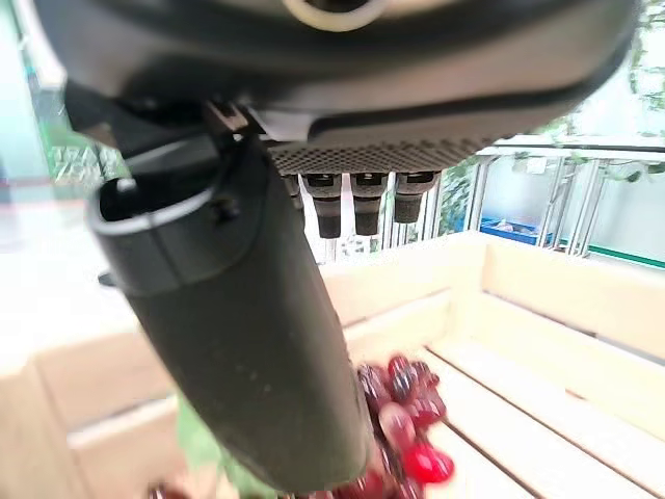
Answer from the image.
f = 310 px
Q1. Next: point (464, 390) or point (302, 247), which is closer to the camera?
A1. point (302, 247)

Q2. Give me the depth of point (269, 451). (Unit: cm) Leave out the unit.
A2. 7.8

Q3. Which is the more distant of point (265, 89) and point (453, 301)?
A3. point (453, 301)

Q4. If I'm looking through this camera, how far away is point (292, 419), in cm? Leave out the unit.
A4. 7.4

Q5. distance camera point (327, 385)
(Unit: cm) Leave out the unit.
A5. 7.5

